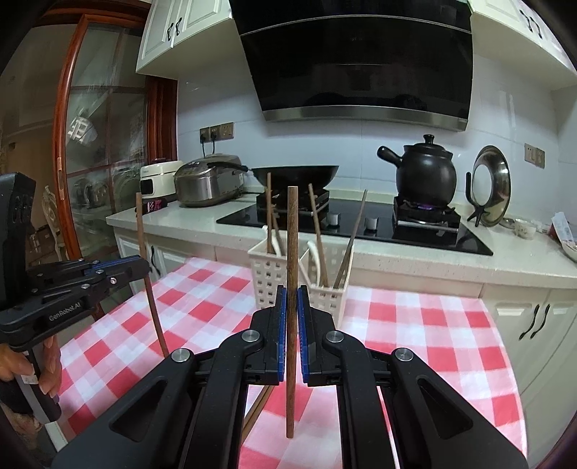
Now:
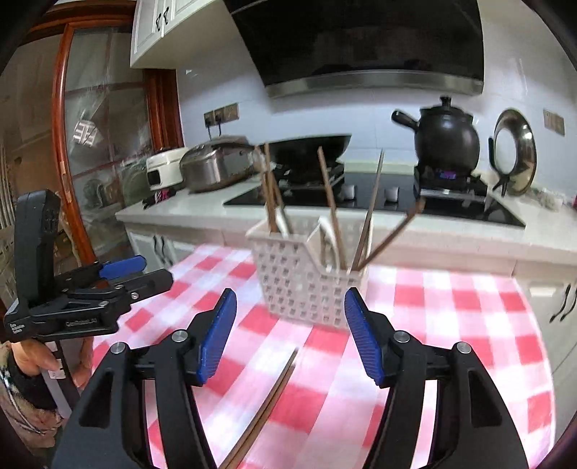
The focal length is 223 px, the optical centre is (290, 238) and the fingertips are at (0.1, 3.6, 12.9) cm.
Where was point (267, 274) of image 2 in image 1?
[262, 289]
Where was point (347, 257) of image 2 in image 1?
[329, 276]
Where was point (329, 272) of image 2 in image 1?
[314, 288]
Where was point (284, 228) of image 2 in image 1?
[278, 249]
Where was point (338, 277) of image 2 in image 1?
[322, 293]
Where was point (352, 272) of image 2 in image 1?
[333, 289]
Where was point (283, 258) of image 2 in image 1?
[278, 275]
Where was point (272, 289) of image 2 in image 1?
[264, 302]
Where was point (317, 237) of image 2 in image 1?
[306, 258]
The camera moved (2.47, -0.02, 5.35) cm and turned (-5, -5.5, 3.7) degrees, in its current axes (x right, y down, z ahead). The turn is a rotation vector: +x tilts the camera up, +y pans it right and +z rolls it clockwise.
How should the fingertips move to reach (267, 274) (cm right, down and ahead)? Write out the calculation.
Same point in image 1: (262, 289)
Lens distortion: small
Without the rotation = (262, 289) rotated by (5, 5.5, -3.7) degrees = (286, 270)
Shift in x = 286 - 267 = 19 px
Pixels from centre = 286 - 290 = -4 px
Depth = (focal length × move right - pixels from centre × move ahead) / shift = (223 × 2.47 - (-4) × 5.35) / 19 = (550.81 - (-21.4)) / 19 = 572.21 / 19 = 30.1 cm
Right of the camera = (x - centre x) × depth / focal length = (267 - 290) × 30.1 / 223 = -3.1 cm
Down from the camera = (y - centre y) × depth / focal length = (274 - 238) × 30.1 / 223 = 4.9 cm
From the fingertips = (right, down, depth) - fingertips = (-3.1, 4.9, 30.1) - (0.1, 3.6, 12.9) = (-3.2, 1.3, 17.2) cm
Is that point where the fingertips would close? no
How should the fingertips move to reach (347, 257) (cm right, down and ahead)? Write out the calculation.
Same point in image 1: (329, 276)
Lens distortion: small
Without the rotation = (329, 276) rotated by (5, 5.5, -3.7) degrees = (353, 254)
Shift in x = 353 - 347 = 6 px, too small to triangulate
Depth ≈ 31.8 cm
Right of the camera ≈ 8.4 cm
Down from the camera ≈ 2.7 cm
From the fingertips = (right, down, depth) - fingertips = (8.4, 2.7, 31.8) - (0.1, 3.6, 12.9) = (8.3, -0.9, 18.9) cm
Is that point where the fingertips would close? no
